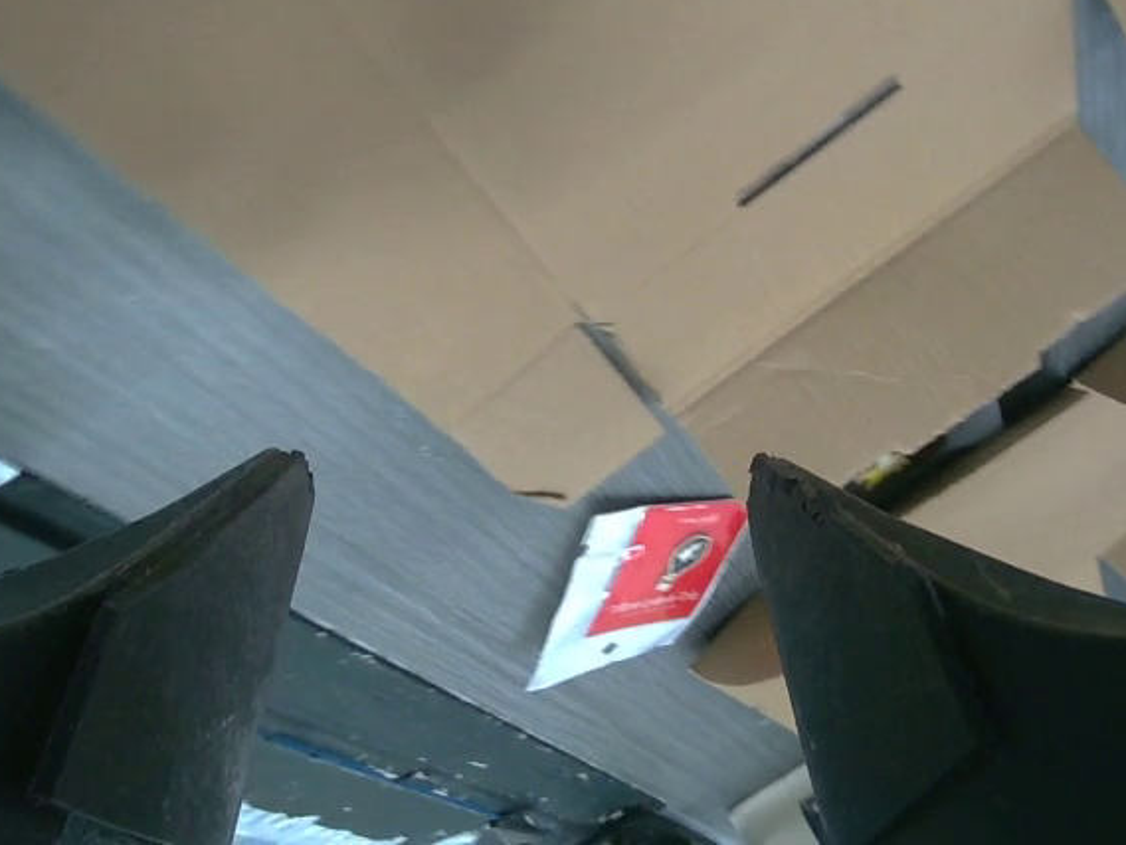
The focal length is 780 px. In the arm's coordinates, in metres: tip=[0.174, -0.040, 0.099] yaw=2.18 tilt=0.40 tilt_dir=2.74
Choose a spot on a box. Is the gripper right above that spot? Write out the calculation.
Box: pixel (473, 123)
Going straight down, the gripper lands at: (419, 252)
Gap right in the picture: about 0.017 m
Gap up in the picture: about 0.035 m
Picture right, in the arm's axes = (cos(yaw), sin(yaw)) = (cos(2.18), sin(2.18)) = (-0.572, 0.820)
Picture up, in the arm's axes = (-sin(yaw), cos(yaw)) = (-0.820, -0.572)
Move = gap right * picture right + gap up * picture up = 0.017 * (-0.572, 0.820) + 0.035 * (-0.820, -0.572) = (-0.038, -0.006) m
New position = tip + move = (0.174, -0.040) + (-0.038, -0.006) = (0.136, -0.046) m
Distance to move = sqrt((-0.038)^2 + (-0.006)^2) = 0.038 m
Lined up (within 0.02 m)? 0.038 >= 0.02, so no
